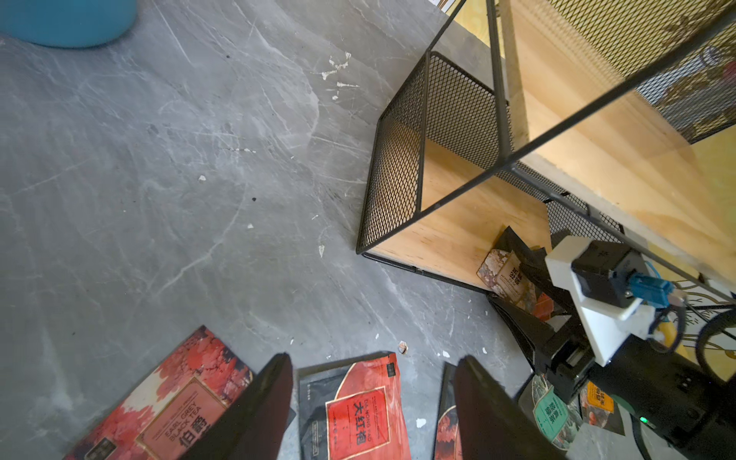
You're looking through the wrist camera. How would you move to aim straight at the blue vase @ (93, 20), in centimetres? Answer in JSON. Use signs: + is right and up. -> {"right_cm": -18.9, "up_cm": 12.5}
how far ahead along the gripper direction is the blue vase @ (93, 20)
I need it in centimetres. Answer in JSON. -> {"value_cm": 15.2}
